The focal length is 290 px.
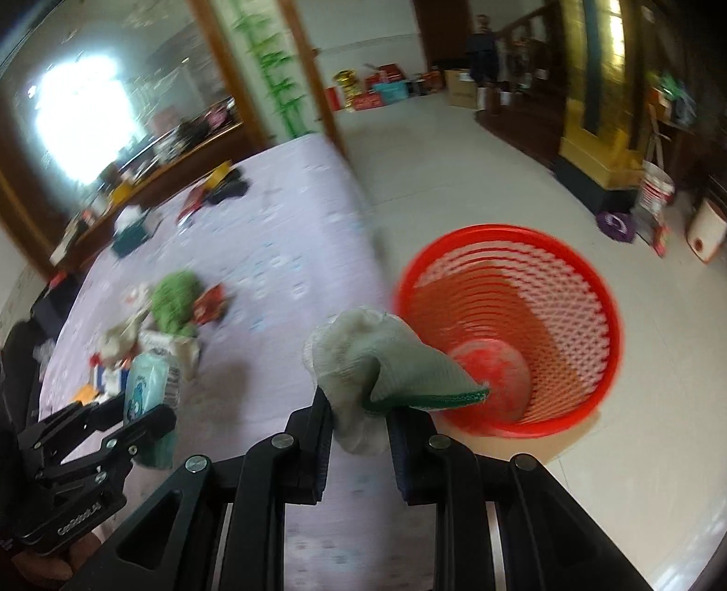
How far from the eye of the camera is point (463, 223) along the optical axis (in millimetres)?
1459

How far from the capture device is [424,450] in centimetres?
7.3

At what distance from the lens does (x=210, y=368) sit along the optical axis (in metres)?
0.277

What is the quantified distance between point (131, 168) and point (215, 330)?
3.597 ft

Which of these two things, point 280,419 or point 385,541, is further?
point 280,419

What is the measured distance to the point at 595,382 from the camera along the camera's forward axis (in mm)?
168

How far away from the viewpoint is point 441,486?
6.2 cm

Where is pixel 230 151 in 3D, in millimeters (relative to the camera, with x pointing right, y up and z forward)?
(-460, 511, 832)

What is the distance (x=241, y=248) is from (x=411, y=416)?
1.294 feet

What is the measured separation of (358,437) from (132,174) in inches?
50.28

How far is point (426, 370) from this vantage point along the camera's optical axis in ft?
0.335

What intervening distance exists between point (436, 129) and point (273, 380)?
112.32 inches

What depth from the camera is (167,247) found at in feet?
1.656

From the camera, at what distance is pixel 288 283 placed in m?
0.326

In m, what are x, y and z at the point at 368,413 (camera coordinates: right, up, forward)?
(0.002, -0.044, 0.102)

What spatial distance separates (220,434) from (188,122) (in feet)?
3.581

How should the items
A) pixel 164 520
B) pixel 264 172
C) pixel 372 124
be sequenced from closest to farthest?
pixel 164 520 < pixel 264 172 < pixel 372 124

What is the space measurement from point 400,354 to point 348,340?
2.2 cm

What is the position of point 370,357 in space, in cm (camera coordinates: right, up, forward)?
(0.3, -2.3, 10.6)

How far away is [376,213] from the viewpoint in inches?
66.01

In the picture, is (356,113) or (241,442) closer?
(241,442)

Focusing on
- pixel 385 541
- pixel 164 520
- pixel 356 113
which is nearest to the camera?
pixel 164 520

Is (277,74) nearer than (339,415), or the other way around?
(339,415)
